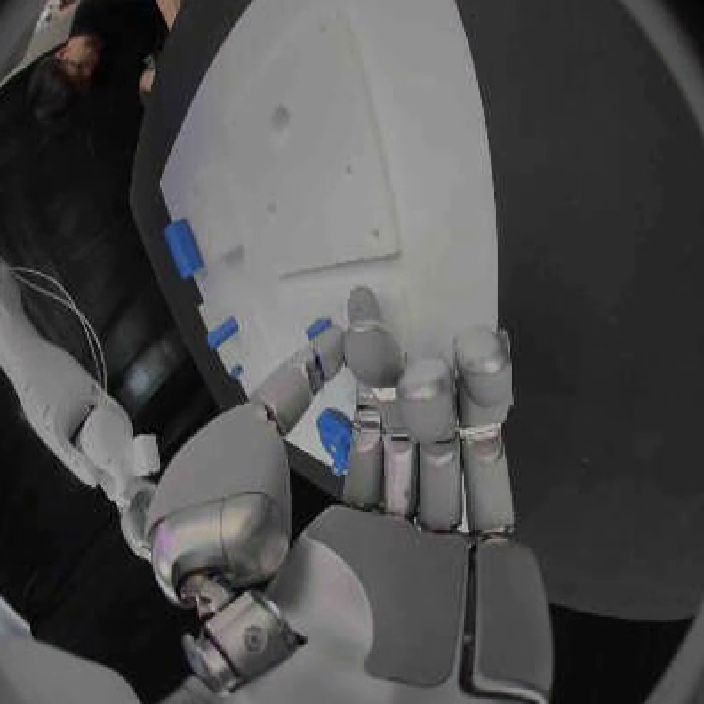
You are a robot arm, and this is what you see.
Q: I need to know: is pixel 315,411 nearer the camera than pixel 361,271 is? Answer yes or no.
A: no
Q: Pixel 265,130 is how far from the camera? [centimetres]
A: 12.6 centimetres
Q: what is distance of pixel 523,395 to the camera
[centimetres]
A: 12.5 centimetres
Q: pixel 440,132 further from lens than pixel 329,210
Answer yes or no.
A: no
